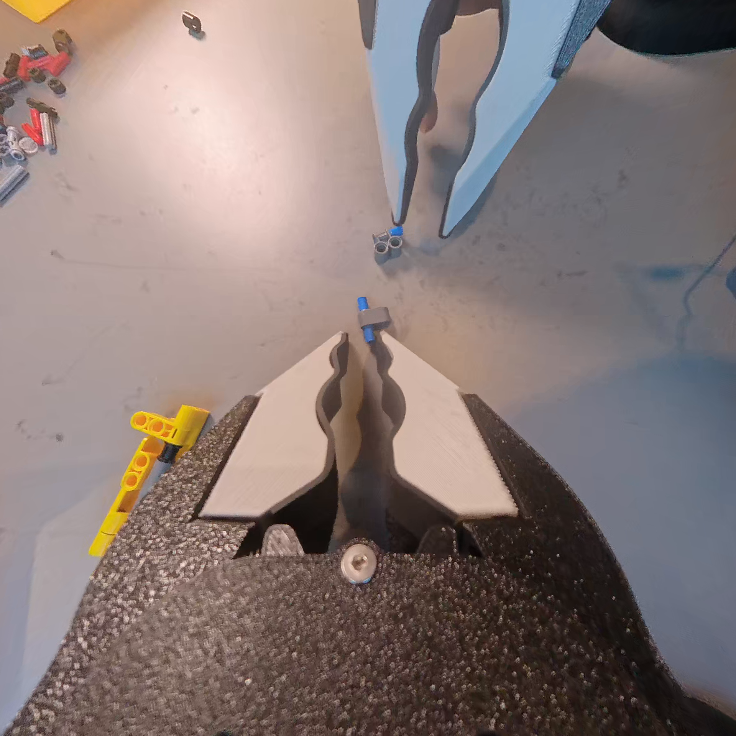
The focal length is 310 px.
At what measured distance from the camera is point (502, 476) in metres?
0.07

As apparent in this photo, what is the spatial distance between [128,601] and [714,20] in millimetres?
375

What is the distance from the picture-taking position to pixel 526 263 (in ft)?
0.54

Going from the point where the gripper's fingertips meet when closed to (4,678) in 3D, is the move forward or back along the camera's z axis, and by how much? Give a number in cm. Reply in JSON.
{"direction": "back", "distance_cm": 2.9}

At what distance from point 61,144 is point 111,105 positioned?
3.8 centimetres

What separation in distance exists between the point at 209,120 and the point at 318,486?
22.7 centimetres

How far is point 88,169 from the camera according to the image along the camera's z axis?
7.00 inches

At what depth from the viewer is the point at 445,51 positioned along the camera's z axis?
0.649 ft

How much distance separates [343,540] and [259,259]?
0.476 ft

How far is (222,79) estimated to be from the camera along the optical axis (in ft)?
0.63

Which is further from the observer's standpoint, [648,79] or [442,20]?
[648,79]

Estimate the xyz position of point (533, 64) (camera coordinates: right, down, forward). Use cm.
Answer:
(5.7, -10.5, 10.7)

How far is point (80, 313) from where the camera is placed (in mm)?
159

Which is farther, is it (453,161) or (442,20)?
(453,161)

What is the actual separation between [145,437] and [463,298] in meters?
0.17

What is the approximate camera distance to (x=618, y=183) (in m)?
0.18

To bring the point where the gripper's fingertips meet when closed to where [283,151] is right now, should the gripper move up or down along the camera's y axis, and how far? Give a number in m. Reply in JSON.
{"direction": "up", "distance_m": 0.113}

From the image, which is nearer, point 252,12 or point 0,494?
point 0,494

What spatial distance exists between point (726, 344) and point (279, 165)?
25.5 cm

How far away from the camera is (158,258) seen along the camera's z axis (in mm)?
166

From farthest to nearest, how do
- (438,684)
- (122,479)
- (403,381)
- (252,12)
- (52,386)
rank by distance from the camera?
(252,12) → (52,386) → (122,479) → (403,381) → (438,684)

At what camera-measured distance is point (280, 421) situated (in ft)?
0.28

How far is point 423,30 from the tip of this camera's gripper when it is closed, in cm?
11.7

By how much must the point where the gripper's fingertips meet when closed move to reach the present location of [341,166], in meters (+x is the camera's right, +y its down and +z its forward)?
(-0.015, -0.102, 0.026)

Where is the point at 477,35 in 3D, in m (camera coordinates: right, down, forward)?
(0.071, -0.216, 0.200)

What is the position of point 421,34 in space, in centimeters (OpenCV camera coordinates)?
(2.0, -12.2, 11.3)

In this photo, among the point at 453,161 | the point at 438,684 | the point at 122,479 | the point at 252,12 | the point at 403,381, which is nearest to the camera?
the point at 438,684
